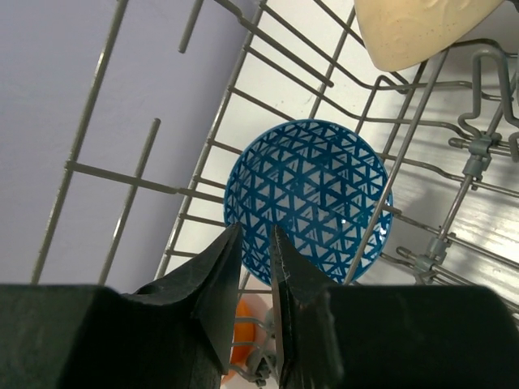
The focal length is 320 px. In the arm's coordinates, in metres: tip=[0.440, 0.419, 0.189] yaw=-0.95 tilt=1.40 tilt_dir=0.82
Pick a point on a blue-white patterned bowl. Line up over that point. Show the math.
Blue-white patterned bowl: pixel (309, 177)
Going straight down, the gripper lands at: (377, 265)
Gap right in the picture: about -0.029 m
Gap up in the picture: about 0.066 m
Picture right, in the arm's axes = (cos(yaw), sin(yaw)) = (cos(-0.95), sin(-0.95)) = (0.582, -0.813)
Picture up, in the arm's axes = (-sin(yaw), cos(yaw)) = (0.813, 0.582)
Move = gap right * picture right + gap up * picture up = -0.029 * (0.582, -0.813) + 0.066 * (0.813, 0.582) = (0.037, 0.062) m
New position = tip + move = (0.440, 0.419) + (0.037, 0.062) = (0.477, 0.481) m
Length of the move = sqrt(0.037^2 + 0.062^2) = 0.072 m
Lined up before the move (within 0.02 m)? 0.072 >= 0.02, so no
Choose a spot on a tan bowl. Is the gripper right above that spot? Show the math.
Tan bowl: pixel (402, 32)
Going straight down, the gripper lands at: (377, 265)
Gap right in the picture: about 0.063 m
Gap up in the picture: about 0.132 m
Picture right, in the arm's axes = (cos(yaw), sin(yaw)) = (cos(-0.95), sin(-0.95)) = (0.582, -0.813)
Picture up, in the arm's axes = (-sin(yaw), cos(yaw)) = (0.813, 0.582)
Move = gap right * picture right + gap up * picture up = 0.063 * (0.582, -0.813) + 0.132 * (0.813, 0.582) = (0.144, 0.026) m
New position = tip + move = (0.440, 0.419) + (0.144, 0.026) = (0.584, 0.445) m
Length of the move = sqrt(0.144^2 + 0.026^2) = 0.146 m
Lined up (within 0.02 m)? 0.146 >= 0.02, so no
